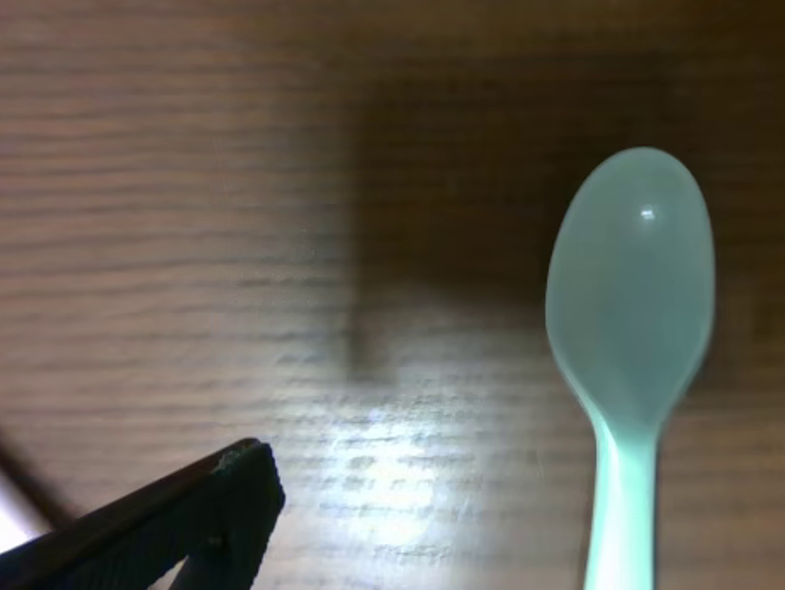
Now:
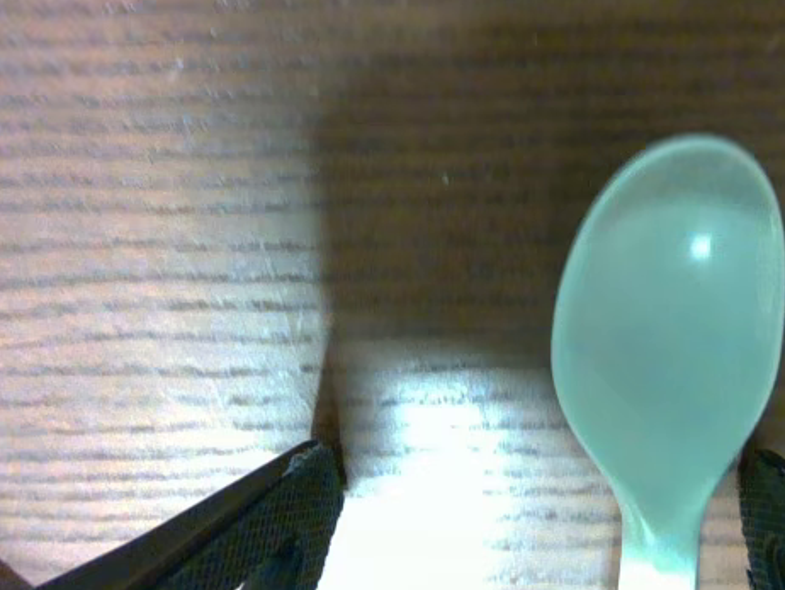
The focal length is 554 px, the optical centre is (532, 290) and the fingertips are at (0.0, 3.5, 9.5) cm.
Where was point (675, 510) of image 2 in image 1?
[636, 427]
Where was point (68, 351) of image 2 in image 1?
[158, 319]
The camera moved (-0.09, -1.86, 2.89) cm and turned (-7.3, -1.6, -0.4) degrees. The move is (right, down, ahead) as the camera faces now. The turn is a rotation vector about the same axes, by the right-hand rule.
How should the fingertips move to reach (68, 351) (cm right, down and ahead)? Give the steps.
In image 1: (158, 319)
Lens distortion: small
Corrected for the turn = (158, 319) rotated by (7.3, 1.6, 0.4) degrees = (180, 246)
Disparity in x = 180 - 68 = 112 px
Pixels from centre = 180 - 532 = -352 px
Depth = (focal length * move right - pixels from centre * move ahead) / disparity = (554 * (-0.09) - (-352) * 2.89) / 112 = (-49.86 - (-1017.28)) / 112 = 967.42 / 112 = 8.6 cm
Right of the camera ~ -7.3 cm
Down from the camera ~ 1.0 cm
From the fingertips = (right, down, depth) - fingertips = (-7.3, 1.0, 8.6) - (0.0, 3.5, 9.5) = (-7.3, -2.5, -0.9) cm
If I closed now, would that point be between the fingertips? no
